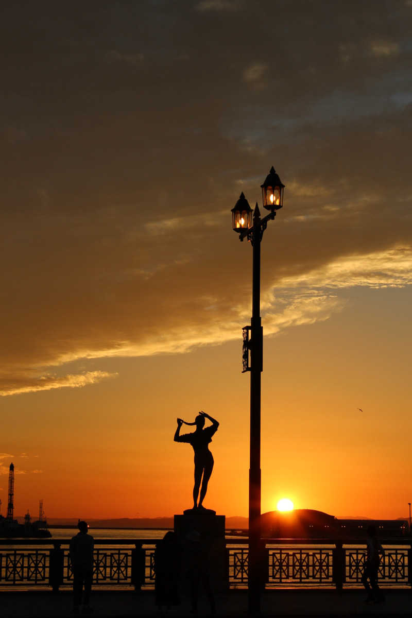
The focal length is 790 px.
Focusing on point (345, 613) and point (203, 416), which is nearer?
point (345, 613)

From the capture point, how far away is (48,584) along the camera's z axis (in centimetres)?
2127

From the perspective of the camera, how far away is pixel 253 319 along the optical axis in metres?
18.3

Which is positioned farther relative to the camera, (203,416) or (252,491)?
(203,416)

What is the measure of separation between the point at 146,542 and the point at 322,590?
5.11 meters

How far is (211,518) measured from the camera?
20.8 metres

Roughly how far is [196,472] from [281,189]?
8240 millimetres

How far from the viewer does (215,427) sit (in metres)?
21.2

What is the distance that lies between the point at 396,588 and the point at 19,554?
450 inches

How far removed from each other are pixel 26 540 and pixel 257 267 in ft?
30.3

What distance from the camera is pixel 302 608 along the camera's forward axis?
1822 cm

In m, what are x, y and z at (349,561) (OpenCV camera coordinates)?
(4.19, 7.33, 23.02)

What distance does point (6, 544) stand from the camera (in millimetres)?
19125

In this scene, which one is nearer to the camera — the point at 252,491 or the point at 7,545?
the point at 252,491

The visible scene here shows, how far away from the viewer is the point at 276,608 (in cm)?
1822

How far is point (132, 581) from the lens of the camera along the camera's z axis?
2183cm

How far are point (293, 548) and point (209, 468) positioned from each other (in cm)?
403

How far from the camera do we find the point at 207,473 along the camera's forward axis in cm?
2145

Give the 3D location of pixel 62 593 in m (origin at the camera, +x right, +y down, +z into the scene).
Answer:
(-3.74, 7.41, 20.61)

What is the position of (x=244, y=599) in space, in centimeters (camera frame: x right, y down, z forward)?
(97, 726, 1975)

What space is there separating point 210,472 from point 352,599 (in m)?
4.91
